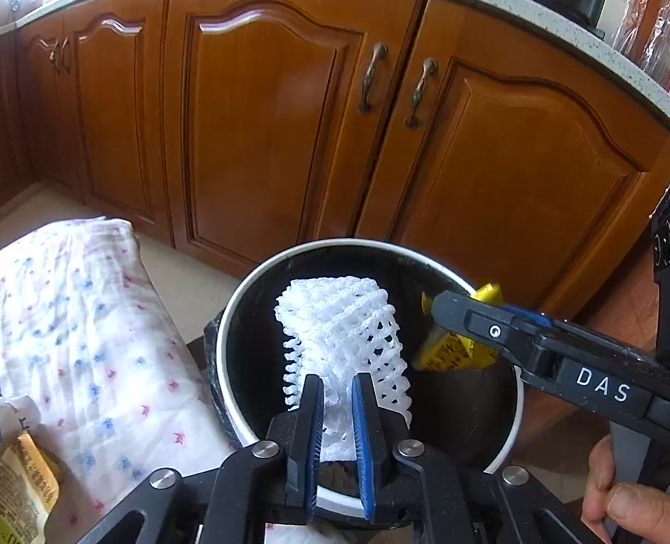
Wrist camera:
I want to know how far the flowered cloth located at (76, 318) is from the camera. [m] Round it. 0.19 metres
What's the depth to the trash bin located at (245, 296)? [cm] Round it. 21 centimetres
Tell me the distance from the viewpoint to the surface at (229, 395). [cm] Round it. 16 centimetres
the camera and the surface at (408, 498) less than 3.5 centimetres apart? nope
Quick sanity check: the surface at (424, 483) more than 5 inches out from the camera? nope
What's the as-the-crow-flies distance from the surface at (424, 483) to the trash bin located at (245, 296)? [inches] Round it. 7 inches
